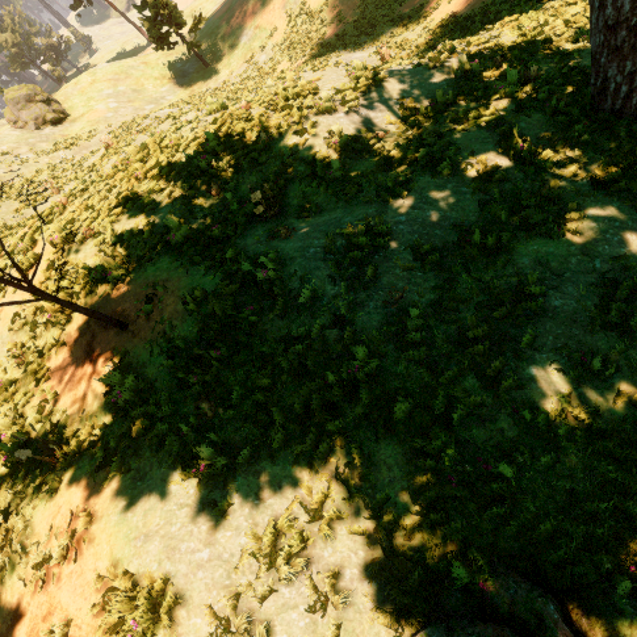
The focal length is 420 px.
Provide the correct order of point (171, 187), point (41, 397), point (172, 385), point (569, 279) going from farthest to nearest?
point (171, 187) > point (41, 397) > point (172, 385) > point (569, 279)

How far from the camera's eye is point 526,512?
200 inches

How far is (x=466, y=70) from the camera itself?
34.4 ft

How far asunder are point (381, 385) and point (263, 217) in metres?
4.50

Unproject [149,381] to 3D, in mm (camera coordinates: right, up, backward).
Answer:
(-2934, -1065, -7487)

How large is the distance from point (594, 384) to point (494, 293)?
175 centimetres

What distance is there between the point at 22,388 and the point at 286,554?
23.5ft

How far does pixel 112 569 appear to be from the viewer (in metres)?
5.79

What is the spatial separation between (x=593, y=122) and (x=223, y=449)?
8.83 m

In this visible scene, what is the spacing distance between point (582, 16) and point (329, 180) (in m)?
8.70

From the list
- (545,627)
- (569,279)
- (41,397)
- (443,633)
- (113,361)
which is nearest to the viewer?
(545,627)

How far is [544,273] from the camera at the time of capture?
633 centimetres

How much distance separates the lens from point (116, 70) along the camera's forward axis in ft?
126

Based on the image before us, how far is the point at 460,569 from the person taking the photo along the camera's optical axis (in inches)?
191

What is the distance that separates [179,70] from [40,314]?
37213 millimetres

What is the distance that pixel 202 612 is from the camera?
17.5 feet

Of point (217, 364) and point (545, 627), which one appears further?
point (217, 364)

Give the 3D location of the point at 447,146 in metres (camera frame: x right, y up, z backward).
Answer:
(2.62, 3.52, -8.26)

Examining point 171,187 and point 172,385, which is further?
point 171,187

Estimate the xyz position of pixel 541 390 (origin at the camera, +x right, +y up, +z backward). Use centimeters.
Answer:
(294, -93, -550)

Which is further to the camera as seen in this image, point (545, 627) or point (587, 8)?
point (587, 8)

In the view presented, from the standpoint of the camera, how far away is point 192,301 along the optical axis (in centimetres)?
740

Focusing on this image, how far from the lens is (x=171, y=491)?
20.7ft
